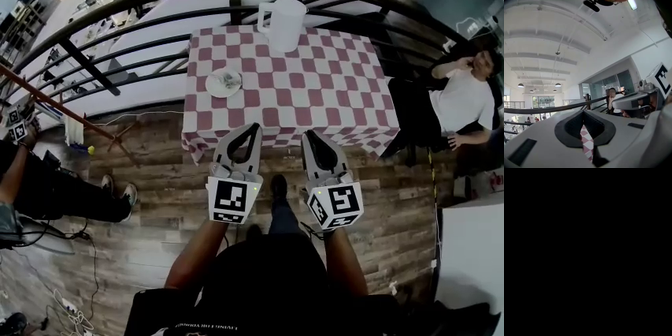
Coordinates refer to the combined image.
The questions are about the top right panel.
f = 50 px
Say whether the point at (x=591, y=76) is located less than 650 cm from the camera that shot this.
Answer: yes
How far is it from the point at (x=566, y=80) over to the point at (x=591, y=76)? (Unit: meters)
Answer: 4.185 m
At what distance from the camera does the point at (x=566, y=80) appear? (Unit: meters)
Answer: 5.740 m
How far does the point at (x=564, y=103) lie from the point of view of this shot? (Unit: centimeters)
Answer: 572.6 cm
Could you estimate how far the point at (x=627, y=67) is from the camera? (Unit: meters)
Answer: 2.743 m
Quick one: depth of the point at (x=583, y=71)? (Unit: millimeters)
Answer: 3143 mm
